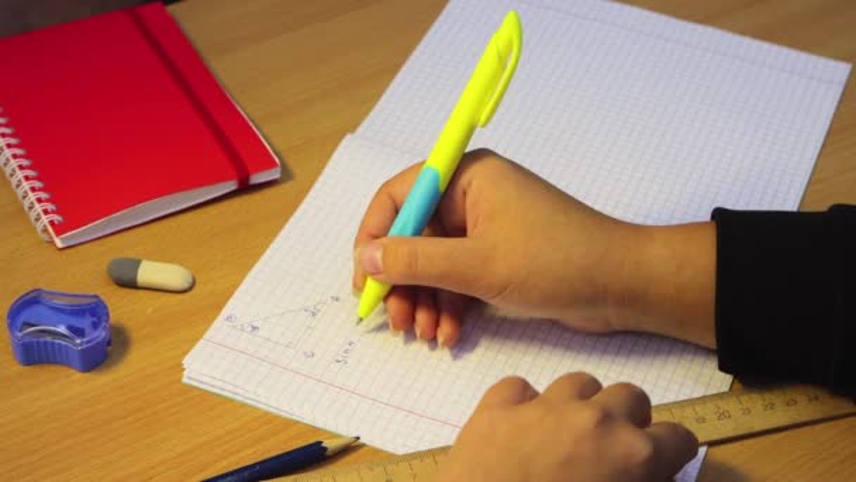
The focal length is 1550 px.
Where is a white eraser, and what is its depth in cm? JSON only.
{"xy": [149, 275], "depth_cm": 61.6}
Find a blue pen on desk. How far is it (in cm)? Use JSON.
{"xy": [454, 141], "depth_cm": 60.6}
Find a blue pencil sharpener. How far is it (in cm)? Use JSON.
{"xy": [59, 329], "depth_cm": 59.1}
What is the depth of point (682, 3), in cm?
76.8
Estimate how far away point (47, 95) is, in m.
0.687
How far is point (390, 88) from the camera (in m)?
0.715
